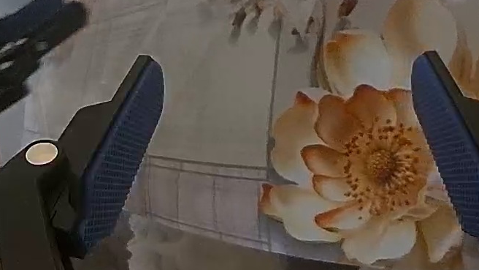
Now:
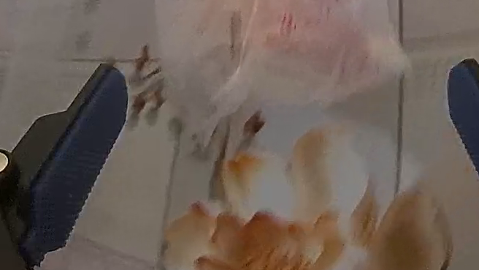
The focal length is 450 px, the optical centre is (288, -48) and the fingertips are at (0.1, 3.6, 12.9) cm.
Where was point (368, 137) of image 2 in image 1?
out of view
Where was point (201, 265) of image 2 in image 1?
[307, 156]
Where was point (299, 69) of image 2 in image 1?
out of view
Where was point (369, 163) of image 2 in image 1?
[457, 16]
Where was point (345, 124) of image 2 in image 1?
out of view
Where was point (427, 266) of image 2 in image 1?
out of view
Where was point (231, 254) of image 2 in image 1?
[335, 136]
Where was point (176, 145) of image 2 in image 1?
[277, 43]
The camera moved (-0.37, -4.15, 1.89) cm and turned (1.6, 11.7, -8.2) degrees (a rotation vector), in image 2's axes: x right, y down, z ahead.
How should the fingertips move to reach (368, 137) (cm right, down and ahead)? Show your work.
In image 1: out of view, so can't triangulate
Depth ≈ 15.6 cm
Right of the camera ≈ 3.0 cm
Down from the camera ≈ 6.9 cm
From the fingertips = (right, down, depth) - fingertips = (3.0, 6.9, 15.6) - (0.1, 3.6, 12.9) = (2.9, 3.3, 2.7) cm
Would closing now pinch that exact spot? no
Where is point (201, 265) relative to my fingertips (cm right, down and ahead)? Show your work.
In image 1: (307, 156)
Lens distortion: too large to triangulate
Depth ≈ 15.0 cm
Right of the camera ≈ -3.6 cm
Down from the camera ≈ 12.9 cm
From the fingertips = (right, down, depth) - fingertips = (-3.6, 12.9, 15.0) - (0.1, 3.6, 12.9) = (-3.7, 9.3, 2.1) cm
Would closing now pinch that exact spot? no
